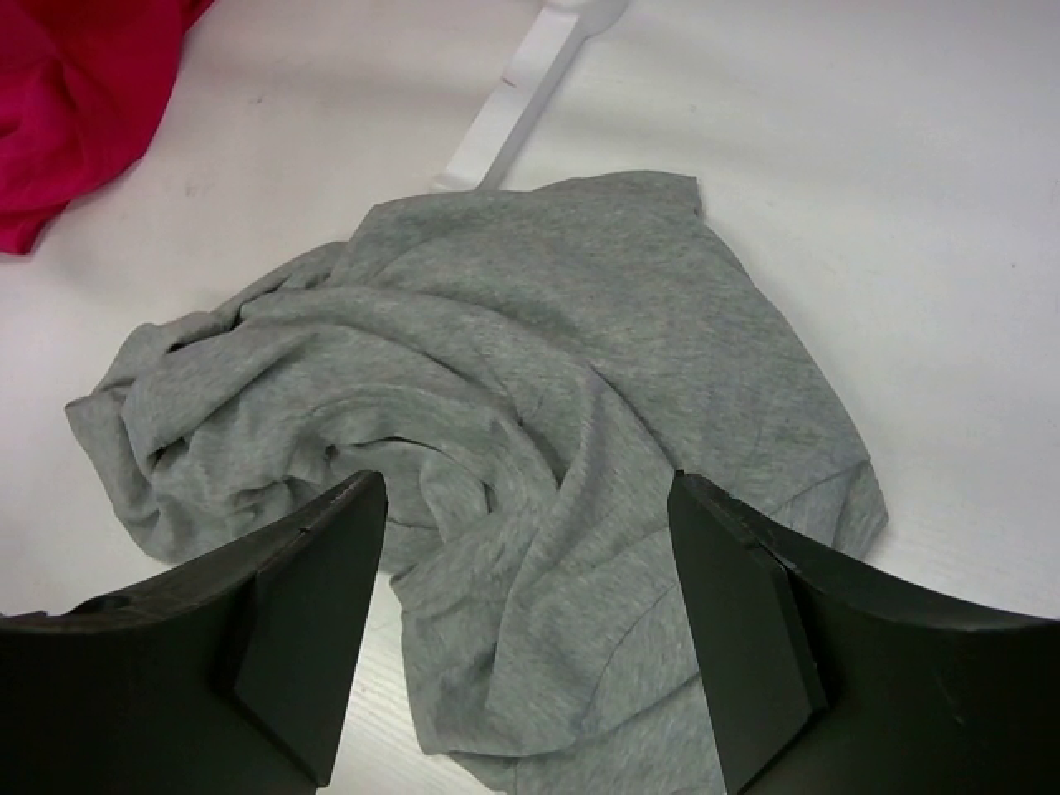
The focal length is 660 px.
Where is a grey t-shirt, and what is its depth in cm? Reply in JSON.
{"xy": [524, 355], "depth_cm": 33.6}
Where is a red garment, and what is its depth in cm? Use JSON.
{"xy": [86, 65], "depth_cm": 50.1}
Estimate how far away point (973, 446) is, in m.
0.32
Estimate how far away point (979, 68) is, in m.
0.37
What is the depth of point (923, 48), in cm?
38.5
